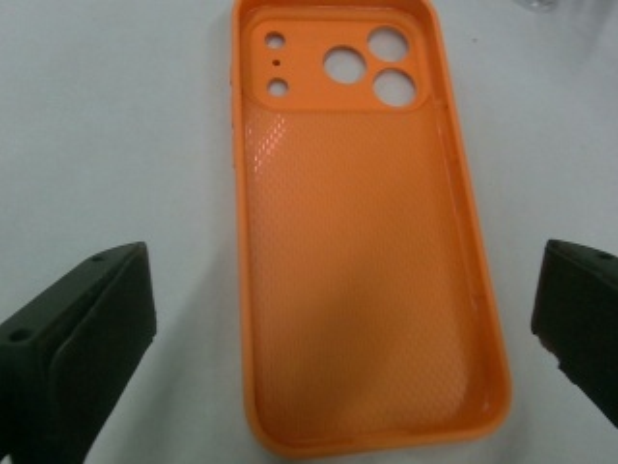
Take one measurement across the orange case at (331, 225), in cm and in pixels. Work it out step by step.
True size ≈ 7.7 cm
Endpoints: (239, 230), (476, 219)
Size in the image = √((476 - 239)² + (230 - 219)²) = 237 px
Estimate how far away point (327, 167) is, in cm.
14.2
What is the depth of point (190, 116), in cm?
14.1
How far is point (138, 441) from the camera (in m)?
0.11
